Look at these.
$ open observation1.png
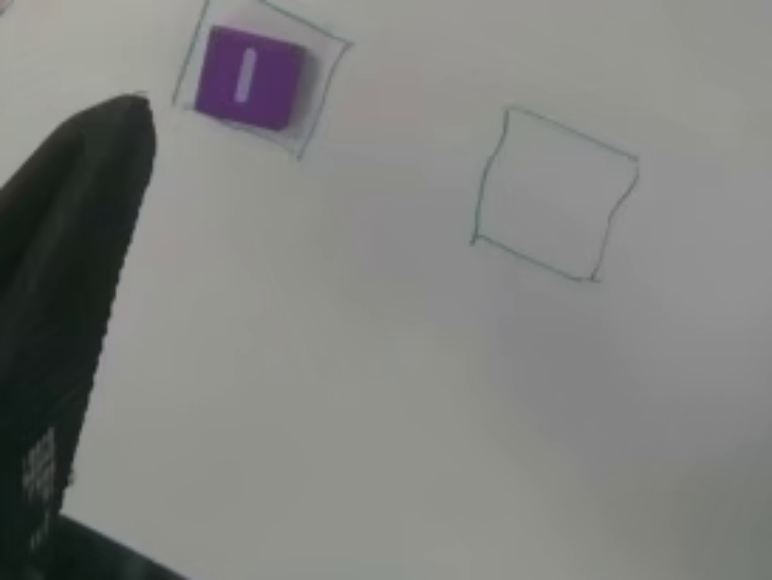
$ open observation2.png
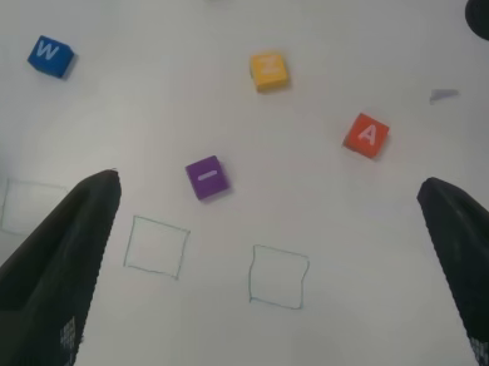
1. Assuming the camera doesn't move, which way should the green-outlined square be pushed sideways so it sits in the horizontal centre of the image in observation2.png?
Right
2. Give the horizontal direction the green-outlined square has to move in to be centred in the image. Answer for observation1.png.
Left
